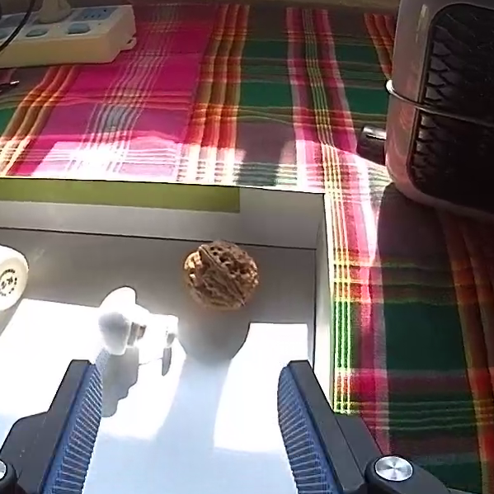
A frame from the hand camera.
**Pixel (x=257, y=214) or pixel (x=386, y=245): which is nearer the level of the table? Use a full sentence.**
Of pixel (x=257, y=214) and pixel (x=386, y=245), pixel (x=386, y=245) is lower.

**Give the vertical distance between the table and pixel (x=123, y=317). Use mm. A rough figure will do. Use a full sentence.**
Pixel (x=123, y=317) is 24 mm above the table.

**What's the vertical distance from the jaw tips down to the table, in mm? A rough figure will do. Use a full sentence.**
To bring its tips level with the table, the hand must descend 58 mm.

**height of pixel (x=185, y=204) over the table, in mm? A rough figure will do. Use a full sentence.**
Measured up from the table, pixel (x=185, y=204) is at 26 mm.

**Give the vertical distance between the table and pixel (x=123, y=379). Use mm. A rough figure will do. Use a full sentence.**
Relative to the table, the height of pixel (x=123, y=379) is 0 mm.

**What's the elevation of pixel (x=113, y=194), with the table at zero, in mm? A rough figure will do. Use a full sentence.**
Relative to the table, the height of pixel (x=113, y=194) is 30 mm.

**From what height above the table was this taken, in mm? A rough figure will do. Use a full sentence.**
The lens's height over the table is 176 mm.

